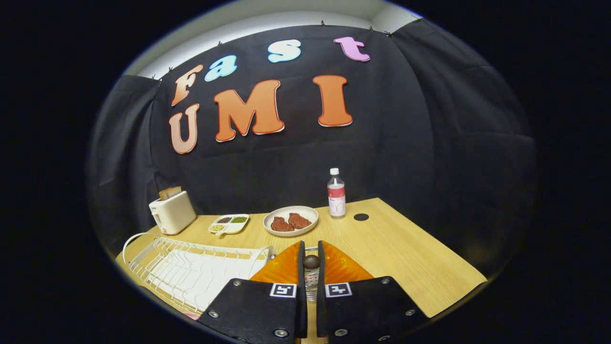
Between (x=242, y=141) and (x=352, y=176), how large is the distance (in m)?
0.534

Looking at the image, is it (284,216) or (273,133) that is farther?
(273,133)

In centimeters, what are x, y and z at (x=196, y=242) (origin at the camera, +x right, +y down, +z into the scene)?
(-39.9, 25.9, 39.6)

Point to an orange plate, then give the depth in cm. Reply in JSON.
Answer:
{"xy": [341, 266], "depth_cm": 8.9}

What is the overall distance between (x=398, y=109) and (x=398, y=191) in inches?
18.24

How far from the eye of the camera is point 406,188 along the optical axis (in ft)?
2.191

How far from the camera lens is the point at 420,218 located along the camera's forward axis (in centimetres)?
65.9

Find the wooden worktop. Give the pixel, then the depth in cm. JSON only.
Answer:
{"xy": [405, 258], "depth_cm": 25.8}

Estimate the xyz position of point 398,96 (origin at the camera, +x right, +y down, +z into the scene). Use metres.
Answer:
(0.430, -0.460, 0.575)

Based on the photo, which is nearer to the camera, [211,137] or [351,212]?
[351,212]

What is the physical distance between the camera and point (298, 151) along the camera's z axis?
0.657 m

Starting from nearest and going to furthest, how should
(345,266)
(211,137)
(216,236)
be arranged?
(345,266) → (216,236) → (211,137)

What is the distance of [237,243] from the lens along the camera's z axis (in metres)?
0.408

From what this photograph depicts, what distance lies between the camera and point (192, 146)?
646 mm

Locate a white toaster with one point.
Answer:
(171, 212)

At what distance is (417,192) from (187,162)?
123.0 cm

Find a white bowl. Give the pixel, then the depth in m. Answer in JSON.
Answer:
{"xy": [290, 220], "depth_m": 0.512}

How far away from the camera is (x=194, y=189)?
701 mm

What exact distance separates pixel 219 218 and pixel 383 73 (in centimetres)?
111.4

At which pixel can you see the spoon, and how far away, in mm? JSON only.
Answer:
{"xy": [311, 262], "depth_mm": 101}

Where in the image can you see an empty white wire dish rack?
(191, 272)

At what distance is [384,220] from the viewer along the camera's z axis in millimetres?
444

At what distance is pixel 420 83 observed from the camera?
516 mm
